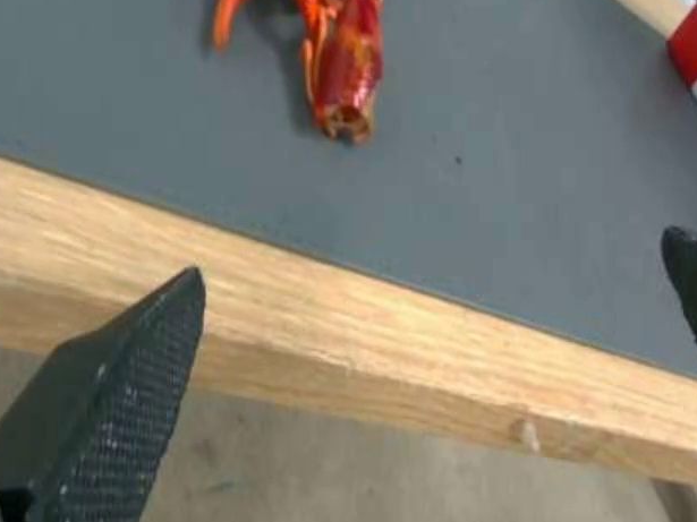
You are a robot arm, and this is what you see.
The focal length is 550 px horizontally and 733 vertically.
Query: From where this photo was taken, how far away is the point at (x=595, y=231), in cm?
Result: 26.3 centimetres
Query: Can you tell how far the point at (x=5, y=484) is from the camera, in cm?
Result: 7.1 centimetres
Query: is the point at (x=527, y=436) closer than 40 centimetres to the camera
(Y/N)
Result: Y
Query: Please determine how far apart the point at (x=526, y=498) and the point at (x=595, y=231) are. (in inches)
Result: 44.1 inches
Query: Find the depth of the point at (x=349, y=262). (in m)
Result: 0.173 metres
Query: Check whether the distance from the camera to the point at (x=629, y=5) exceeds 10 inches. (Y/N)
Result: Y
